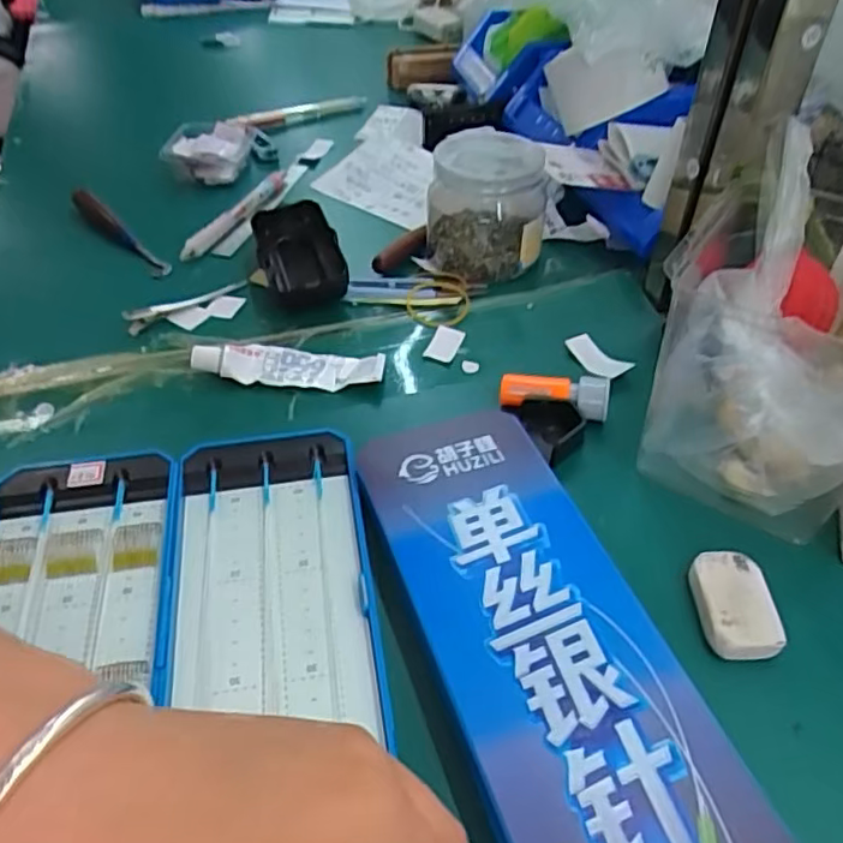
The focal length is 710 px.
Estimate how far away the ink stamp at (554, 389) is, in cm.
39.6
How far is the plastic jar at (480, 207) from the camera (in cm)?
49.8
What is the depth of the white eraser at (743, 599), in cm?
31.1
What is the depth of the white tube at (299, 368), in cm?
42.4
